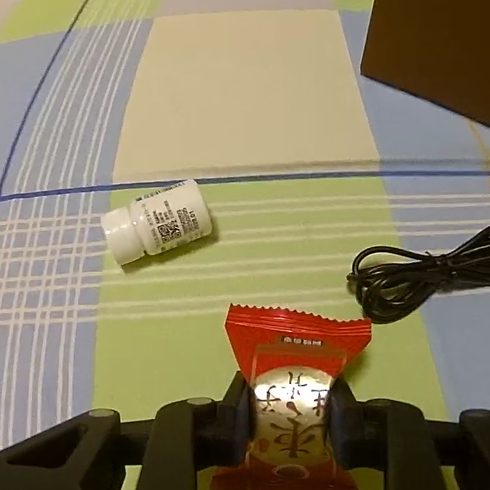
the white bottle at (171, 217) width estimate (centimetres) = 2.6
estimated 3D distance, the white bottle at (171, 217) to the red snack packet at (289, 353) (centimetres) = 8.6
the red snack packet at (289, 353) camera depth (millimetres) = 142
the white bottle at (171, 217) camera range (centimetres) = 19.0
